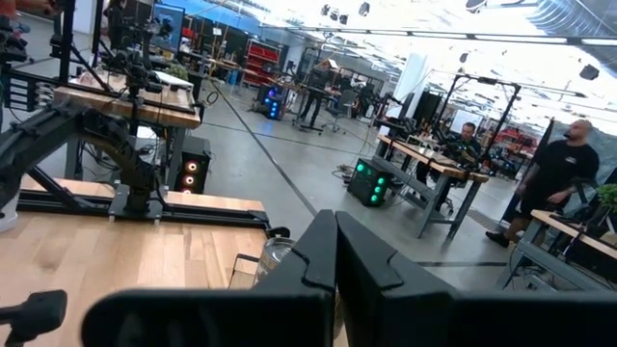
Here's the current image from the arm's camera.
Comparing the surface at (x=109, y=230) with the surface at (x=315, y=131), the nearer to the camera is the surface at (x=109, y=230).
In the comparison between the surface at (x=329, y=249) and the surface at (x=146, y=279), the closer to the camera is the surface at (x=329, y=249).
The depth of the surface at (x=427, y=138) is 314 centimeters.
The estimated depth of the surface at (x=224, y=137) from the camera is 453 centimeters.
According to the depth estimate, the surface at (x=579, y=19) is 358 centimeters from the camera.
